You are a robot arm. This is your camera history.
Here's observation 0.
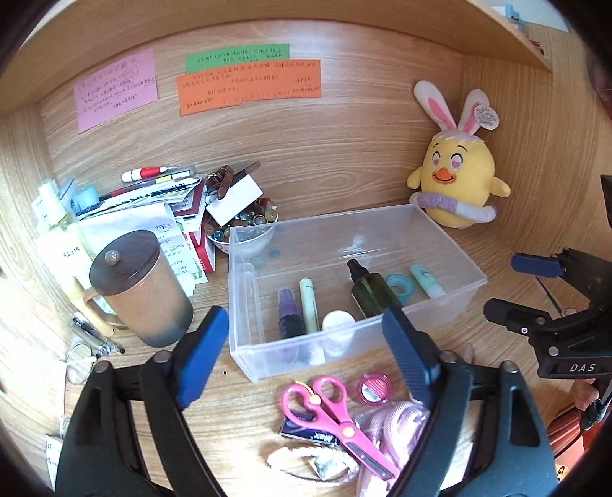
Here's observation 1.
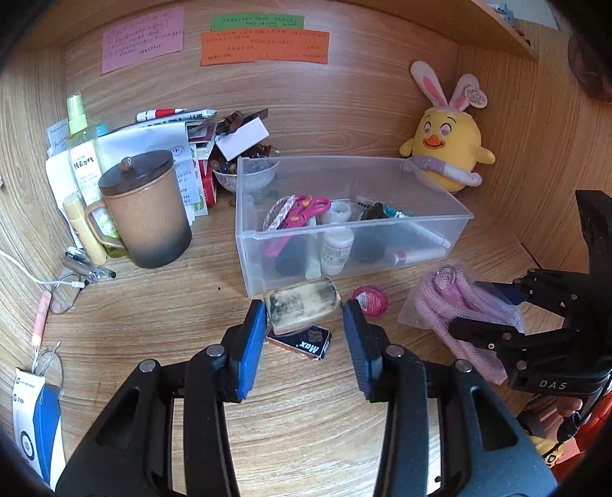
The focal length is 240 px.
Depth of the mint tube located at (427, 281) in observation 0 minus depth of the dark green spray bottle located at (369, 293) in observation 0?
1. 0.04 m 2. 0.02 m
1

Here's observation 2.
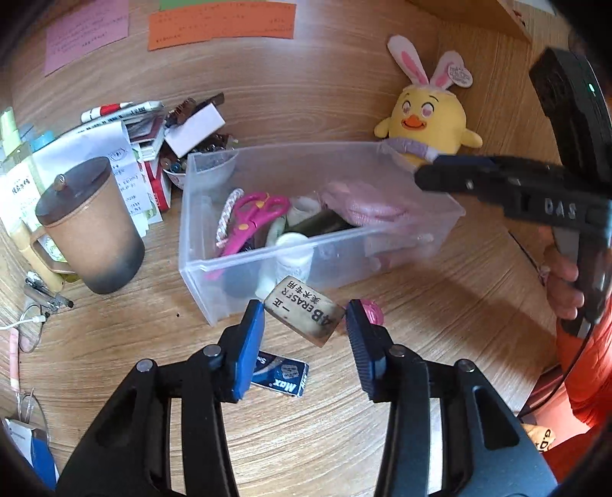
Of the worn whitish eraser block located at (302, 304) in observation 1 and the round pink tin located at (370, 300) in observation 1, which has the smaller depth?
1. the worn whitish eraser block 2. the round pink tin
1

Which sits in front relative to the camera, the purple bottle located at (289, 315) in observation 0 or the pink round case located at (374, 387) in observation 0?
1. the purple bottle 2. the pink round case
2

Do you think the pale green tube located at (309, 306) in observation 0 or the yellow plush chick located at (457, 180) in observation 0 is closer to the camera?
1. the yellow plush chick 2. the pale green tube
2

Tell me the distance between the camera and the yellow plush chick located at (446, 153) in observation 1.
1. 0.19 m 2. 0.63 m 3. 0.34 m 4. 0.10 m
3

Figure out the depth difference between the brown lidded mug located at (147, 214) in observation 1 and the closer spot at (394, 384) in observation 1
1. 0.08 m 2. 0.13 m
2

